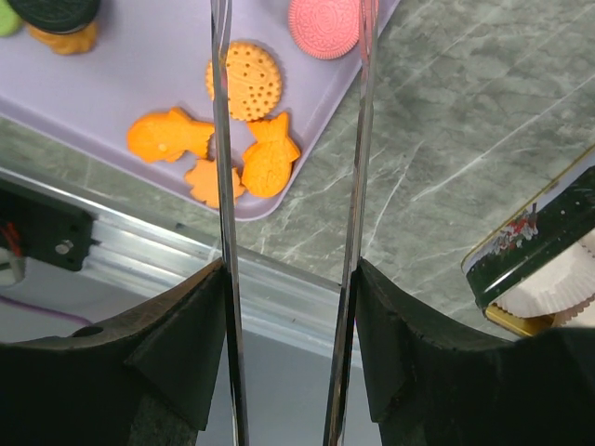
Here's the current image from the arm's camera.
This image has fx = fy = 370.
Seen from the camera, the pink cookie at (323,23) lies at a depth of 21 centimetres.
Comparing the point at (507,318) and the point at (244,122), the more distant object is the point at (507,318).
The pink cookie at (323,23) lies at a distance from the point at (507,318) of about 26 centimetres.
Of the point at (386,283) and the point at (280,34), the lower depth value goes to the point at (386,283).
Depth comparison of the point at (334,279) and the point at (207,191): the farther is the point at (334,279).
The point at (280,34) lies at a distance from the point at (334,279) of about 21 centimetres.
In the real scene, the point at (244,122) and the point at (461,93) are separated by 15 centimetres, point to point.
